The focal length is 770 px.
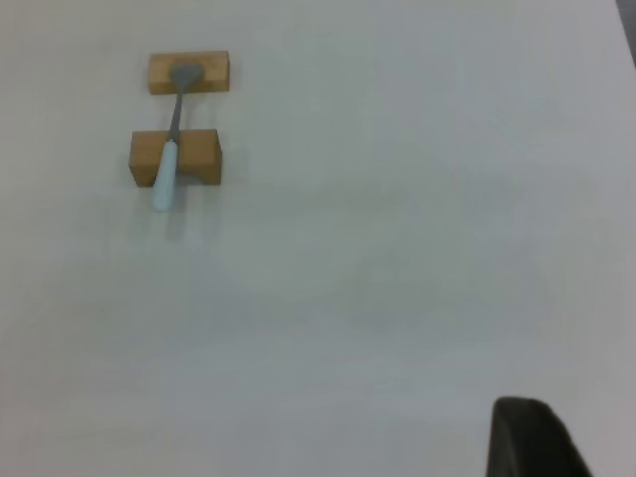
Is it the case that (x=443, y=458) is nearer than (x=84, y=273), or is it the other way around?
(x=443, y=458)

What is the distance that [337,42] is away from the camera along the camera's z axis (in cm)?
62.1

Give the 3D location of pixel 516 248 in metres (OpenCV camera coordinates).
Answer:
(0.134, 0.006, 0.530)

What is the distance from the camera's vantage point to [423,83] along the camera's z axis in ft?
1.971

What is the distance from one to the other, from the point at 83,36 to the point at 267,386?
33.5 centimetres

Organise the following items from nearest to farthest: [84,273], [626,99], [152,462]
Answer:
1. [152,462]
2. [84,273]
3. [626,99]

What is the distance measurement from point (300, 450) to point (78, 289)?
184mm

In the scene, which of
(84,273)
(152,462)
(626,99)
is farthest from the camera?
(626,99)

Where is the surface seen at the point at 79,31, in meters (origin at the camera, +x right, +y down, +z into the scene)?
(-0.195, -0.170, 0.627)

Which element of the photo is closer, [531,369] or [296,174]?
[531,369]

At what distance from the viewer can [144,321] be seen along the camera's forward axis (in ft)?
1.648

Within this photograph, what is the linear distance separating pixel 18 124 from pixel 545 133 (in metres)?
0.393

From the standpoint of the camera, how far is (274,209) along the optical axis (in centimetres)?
54.4

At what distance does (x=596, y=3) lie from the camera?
0.642m

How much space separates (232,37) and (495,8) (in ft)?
0.705

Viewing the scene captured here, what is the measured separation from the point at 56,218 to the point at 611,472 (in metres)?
0.393

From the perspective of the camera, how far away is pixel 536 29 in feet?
2.059

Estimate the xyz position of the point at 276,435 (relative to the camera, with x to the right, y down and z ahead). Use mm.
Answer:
(-25, 119, 466)

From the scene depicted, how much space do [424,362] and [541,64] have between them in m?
0.267

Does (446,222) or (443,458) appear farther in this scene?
(446,222)

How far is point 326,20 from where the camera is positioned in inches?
24.92

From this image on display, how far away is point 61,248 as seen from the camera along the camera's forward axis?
0.529m

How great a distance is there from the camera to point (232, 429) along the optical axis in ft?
1.537
